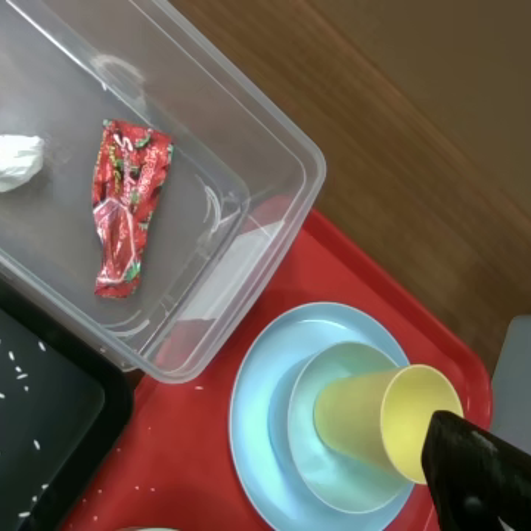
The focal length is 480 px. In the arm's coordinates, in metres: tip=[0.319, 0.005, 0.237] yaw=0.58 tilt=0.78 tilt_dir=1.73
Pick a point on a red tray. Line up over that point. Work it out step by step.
Red tray: pixel (167, 486)
Going straight down, the gripper lands at: (54, 399)
Offset right in the picture ≈ 0.080 m
Offset up in the picture ≈ -0.060 m
Picture right, in the arm's axes = (cos(yaw), sin(yaw)) = (cos(0.58), sin(0.58)) = (0.836, 0.548)
Picture up, in the arm's axes = (-sin(yaw), cos(yaw)) = (-0.548, 0.836)
Move = offset right × picture right + offset up × picture up = 0.080 × (0.836, 0.548) + (-0.060) × (-0.548, 0.836) = (0.100, -0.006) m
New position = tip + move = (0.319, 0.005) + (0.100, -0.006) = (0.419, -0.001) m
Length of the move = √(0.100² + (-0.006)²) = 0.100 m
Lined up before the move (within 0.02 m)? 0.100 ≥ 0.02, so no
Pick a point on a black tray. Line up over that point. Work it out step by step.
Black tray: pixel (71, 412)
Going straight down, the gripper lands at: (54, 399)
Offset right in the picture ≈ 0.011 m
Offset up in the picture ≈ -0.009 m
Picture right, in the arm's axes = (cos(yaw), sin(yaw)) = (cos(0.58), sin(0.58)) = (0.836, 0.548)
Picture up, in the arm's axes = (-sin(yaw), cos(yaw)) = (-0.548, 0.836)
Move = offset right × picture right + offset up × picture up = 0.011 × (0.836, 0.548) + (-0.009) × (-0.548, 0.836) = (0.014, -0.001) m
New position = tip + move = (0.319, 0.005) + (0.014, -0.001) = (0.333, 0.004) m
Length of the move = √(0.014² + (-0.001)²) = 0.014 m
Lined up before the move (within 0.02 m)? 0.014 < 0.02, so yes
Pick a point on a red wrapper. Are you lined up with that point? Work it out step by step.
Red wrapper: pixel (133, 160)
Going straight down, the gripper lands at: (54, 399)
Offset right in the picture ≈ 0.043 m
Offset up in the picture ≈ 0.173 m
Picture right, in the arm's axes = (cos(yaw), sin(yaw)) = (cos(0.58), sin(0.58)) = (0.836, 0.548)
Picture up, in the arm's axes = (-sin(yaw), cos(yaw)) = (-0.548, 0.836)
Move = offset right × picture right + offset up × picture up = 0.043 × (0.836, 0.548) + 0.173 × (-0.548, 0.836) = (-0.059, 0.168) m
New position = tip + move = (0.319, 0.005) + (-0.059, 0.168) = (0.260, 0.173) m
Length of the move = √((-0.059)² + 0.168²) = 0.178 m
Lined up (within 0.02 m)? 0.178 ≥ 0.02, so no
